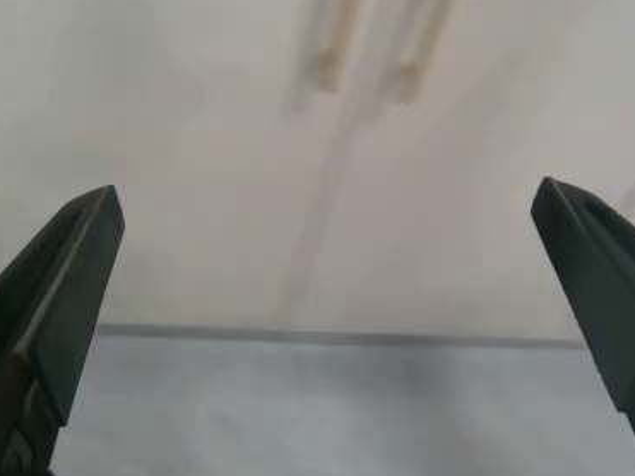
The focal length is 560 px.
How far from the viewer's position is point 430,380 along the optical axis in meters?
0.983

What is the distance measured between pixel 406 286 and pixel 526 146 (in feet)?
0.894

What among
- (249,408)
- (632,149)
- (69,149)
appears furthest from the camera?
(249,408)

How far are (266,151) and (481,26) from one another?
24.7 centimetres

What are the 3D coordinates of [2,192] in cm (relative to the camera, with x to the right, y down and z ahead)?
(-35.0, -5.0, 59.4)

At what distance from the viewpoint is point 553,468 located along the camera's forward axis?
92.9cm

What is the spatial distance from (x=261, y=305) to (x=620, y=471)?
678 millimetres

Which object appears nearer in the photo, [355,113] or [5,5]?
[5,5]

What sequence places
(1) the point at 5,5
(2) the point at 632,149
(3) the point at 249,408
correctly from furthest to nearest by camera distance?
(3) the point at 249,408 > (2) the point at 632,149 > (1) the point at 5,5

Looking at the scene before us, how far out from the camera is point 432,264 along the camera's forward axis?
2.581ft

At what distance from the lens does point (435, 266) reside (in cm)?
79.1

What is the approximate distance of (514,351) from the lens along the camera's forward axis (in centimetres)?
106.7

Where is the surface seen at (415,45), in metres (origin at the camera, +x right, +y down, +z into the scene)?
(0.092, -0.183, 0.530)

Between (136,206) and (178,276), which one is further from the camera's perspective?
(178,276)

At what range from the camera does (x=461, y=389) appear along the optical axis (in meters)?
0.988

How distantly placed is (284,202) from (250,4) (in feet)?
0.809

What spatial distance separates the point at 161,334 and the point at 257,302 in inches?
8.53

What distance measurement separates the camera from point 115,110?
0.540 meters

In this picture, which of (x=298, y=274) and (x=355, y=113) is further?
(x=298, y=274)

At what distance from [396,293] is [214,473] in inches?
14.53

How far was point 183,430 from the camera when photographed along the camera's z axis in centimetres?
82.5

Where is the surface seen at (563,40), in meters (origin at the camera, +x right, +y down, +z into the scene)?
(0.239, -0.192, 0.546)

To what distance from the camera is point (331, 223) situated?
0.698 meters
